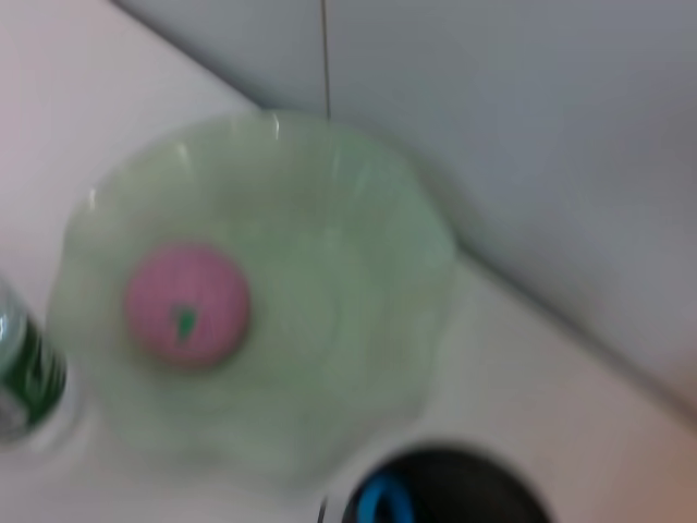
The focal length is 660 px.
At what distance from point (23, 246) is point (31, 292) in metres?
0.037

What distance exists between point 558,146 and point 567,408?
14.9 cm

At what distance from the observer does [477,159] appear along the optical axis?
14.52 inches

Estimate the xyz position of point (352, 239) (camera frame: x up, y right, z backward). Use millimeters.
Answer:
(15, -2, -416)

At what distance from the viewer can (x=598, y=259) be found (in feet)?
1.149

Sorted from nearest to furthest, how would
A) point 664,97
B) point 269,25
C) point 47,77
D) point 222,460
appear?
point 664,97 < point 222,460 < point 269,25 < point 47,77

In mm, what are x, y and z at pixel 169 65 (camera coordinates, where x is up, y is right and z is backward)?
(154, -145, -518)

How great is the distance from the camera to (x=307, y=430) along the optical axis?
363 mm

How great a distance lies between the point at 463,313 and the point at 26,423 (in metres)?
0.245

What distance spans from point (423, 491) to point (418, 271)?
142 mm

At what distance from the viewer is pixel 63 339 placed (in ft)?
1.091

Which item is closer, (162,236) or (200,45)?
(162,236)

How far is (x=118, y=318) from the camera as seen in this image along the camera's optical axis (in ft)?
1.180

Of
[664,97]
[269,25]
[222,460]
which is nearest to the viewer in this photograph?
[664,97]

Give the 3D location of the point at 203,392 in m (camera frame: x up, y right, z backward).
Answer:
(-0.073, -0.086, -0.374)

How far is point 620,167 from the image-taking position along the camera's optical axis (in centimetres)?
30.4

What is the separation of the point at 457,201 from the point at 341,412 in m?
0.145

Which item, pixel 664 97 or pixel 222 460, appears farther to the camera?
pixel 222 460

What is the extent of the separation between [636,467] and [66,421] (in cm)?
30.6

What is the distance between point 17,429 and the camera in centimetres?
32.3

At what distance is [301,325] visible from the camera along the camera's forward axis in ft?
1.298

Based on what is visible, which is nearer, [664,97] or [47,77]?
[664,97]

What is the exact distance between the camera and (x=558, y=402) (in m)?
0.375
